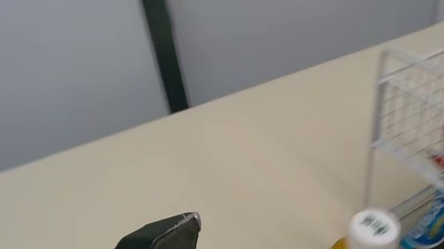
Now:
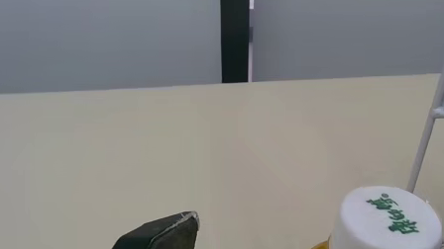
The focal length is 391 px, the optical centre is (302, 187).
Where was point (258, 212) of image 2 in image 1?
[258, 224]
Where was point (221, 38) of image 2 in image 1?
[158, 76]
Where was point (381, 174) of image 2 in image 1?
[333, 167]
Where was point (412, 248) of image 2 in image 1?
[386, 238]
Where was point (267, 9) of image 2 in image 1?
[189, 39]
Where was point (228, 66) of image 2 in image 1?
[170, 98]
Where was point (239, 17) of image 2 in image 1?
[169, 55]
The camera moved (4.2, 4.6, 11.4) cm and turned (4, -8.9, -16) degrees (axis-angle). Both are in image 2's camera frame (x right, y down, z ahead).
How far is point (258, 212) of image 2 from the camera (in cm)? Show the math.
Match in image 1: (258, 224)
Lens distortion: small
With the camera's turn undone = (258, 224) rotated by (-4, 8.9, 16) degrees = (306, 246)
Shift in x = 306 - 258 = 48 px
Pixels from centre = 306 - 302 = 4 px
Depth = (focal length * move right - pixels from centre * move ahead) / shift = (391 * 4.2 - 4 * 11.4) / 48 = (1642.2 - 45.6) / 48 = 1596.6 / 48 = 33.3 cm
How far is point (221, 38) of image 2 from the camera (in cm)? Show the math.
Match in image 1: (158, 76)
Lens distortion: small
With the camera's turn undone = (158, 76) rotated by (-4, 8.9, 16) degrees = (255, 83)
Shift in y = 83 - 38 = 45 px
Pixels from centre = 83 - 187 = -104 px
Depth = (focal length * move down - pixels from centre * move ahead) / shift = (391 * 4.6 - (-104) * 11.4) / 45 = (1798.6 - (-1185.6)) / 45 = 2984.2 / 45 = 66.3 cm
